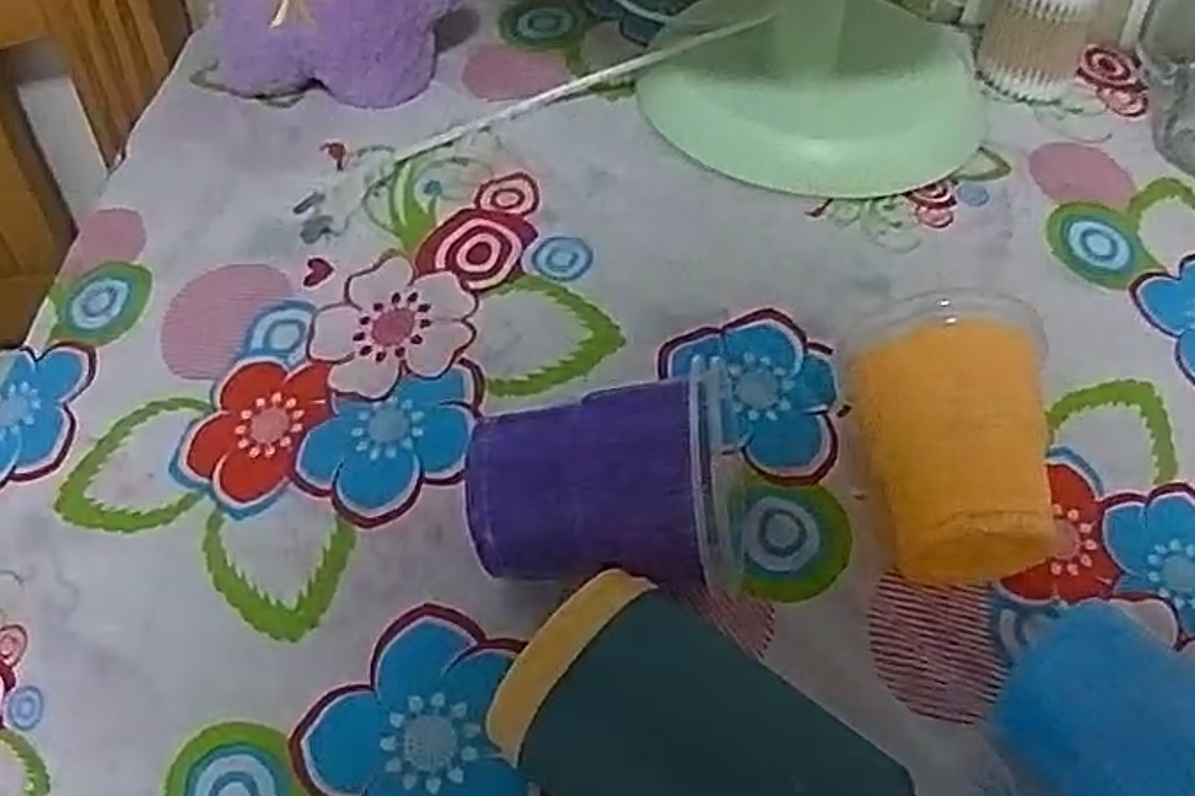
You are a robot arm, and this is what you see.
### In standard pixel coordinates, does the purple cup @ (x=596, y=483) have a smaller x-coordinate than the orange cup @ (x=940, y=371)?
yes

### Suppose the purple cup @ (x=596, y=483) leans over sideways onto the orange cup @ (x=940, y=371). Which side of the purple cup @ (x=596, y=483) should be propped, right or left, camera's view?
right

